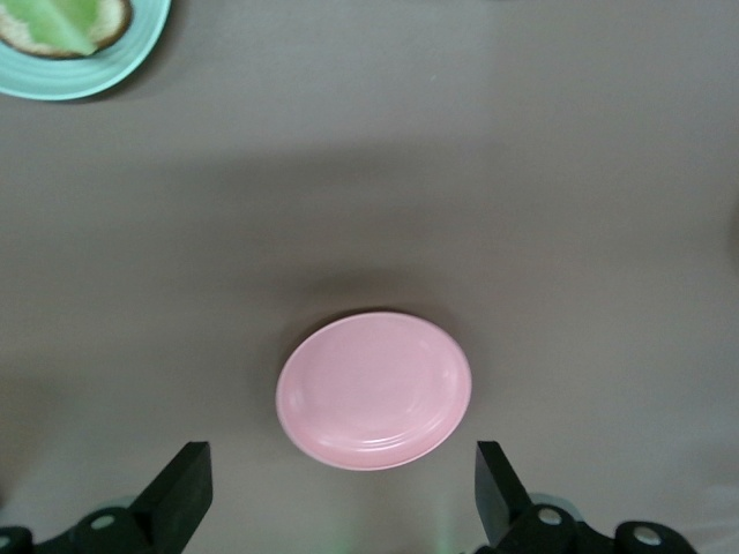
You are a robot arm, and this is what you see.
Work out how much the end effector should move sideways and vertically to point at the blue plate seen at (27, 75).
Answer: About 23.8 cm left and 19.6 cm up.
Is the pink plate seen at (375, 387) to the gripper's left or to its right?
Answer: The pink plate seen at (375, 387)? right.
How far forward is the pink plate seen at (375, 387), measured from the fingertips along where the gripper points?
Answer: Something like 30.6 cm.
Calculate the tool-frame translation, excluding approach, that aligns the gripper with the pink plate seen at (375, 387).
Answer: You'd move 1.3 cm right and 7.7 cm down.
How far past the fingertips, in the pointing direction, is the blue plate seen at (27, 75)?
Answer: Around 17.2 cm to go.
